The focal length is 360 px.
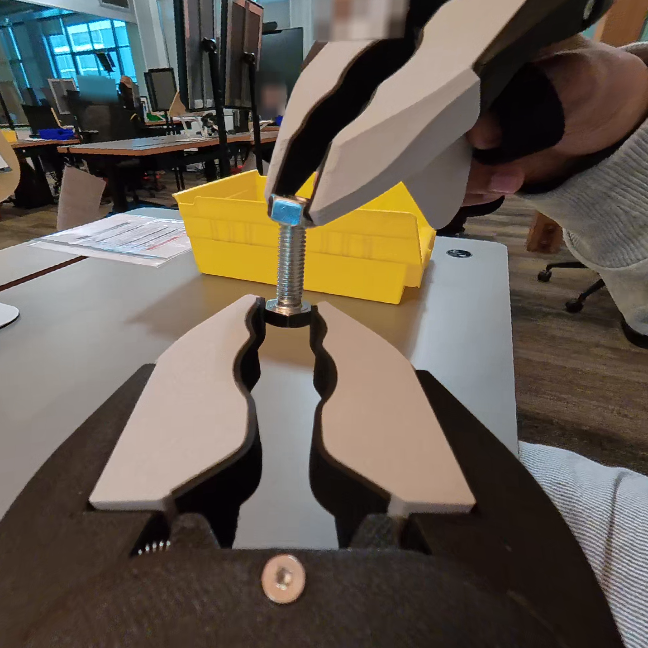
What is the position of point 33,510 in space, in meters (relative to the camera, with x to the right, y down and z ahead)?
(-0.050, 0.032, 0.057)

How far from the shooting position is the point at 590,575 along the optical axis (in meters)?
0.058

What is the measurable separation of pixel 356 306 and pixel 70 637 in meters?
0.378

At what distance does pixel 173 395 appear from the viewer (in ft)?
0.270

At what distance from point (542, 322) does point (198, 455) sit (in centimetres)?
206.8

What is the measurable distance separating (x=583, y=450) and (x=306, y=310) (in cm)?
136.9

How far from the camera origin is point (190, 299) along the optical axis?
41.8cm

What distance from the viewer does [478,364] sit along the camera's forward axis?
1.053 ft

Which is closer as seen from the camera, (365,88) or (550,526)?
(550,526)

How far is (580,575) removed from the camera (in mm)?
57

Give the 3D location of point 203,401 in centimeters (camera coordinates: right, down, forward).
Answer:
(-2.8, 1.8, 8.1)

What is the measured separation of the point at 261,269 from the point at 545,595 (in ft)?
1.362

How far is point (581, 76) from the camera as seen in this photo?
149mm

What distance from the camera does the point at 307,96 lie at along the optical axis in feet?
0.423

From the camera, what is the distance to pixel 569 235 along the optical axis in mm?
247

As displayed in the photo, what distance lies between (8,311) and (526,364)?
1664mm

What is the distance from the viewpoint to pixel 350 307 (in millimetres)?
408

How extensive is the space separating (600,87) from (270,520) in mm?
245

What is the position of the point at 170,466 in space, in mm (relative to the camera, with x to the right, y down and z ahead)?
(-30, 27, 66)
